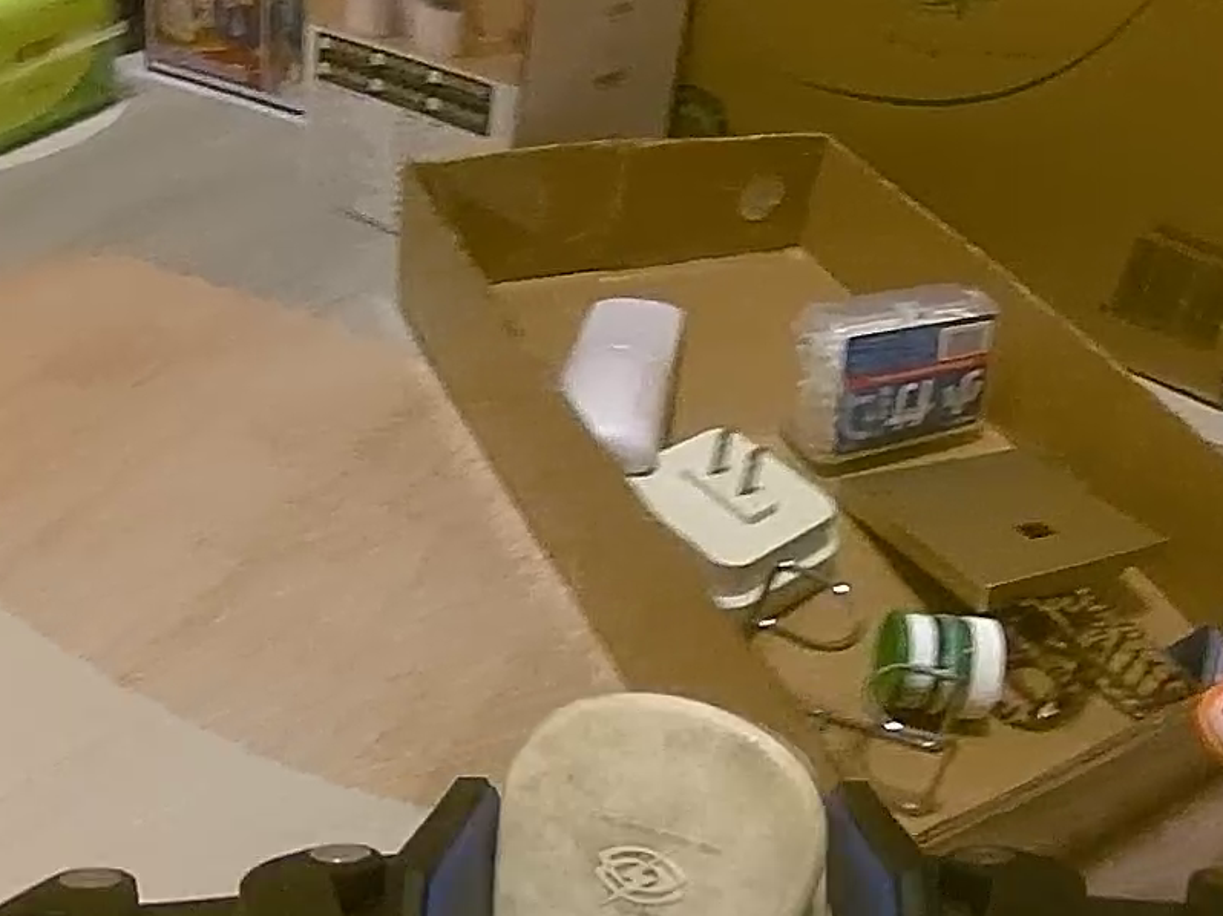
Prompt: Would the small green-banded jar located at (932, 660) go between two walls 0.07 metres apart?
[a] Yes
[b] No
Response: [a] Yes

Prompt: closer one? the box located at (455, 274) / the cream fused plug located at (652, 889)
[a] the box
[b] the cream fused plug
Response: [b] the cream fused plug

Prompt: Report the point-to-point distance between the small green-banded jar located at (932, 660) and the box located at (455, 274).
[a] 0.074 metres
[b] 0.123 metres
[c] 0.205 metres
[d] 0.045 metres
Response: [c] 0.205 metres

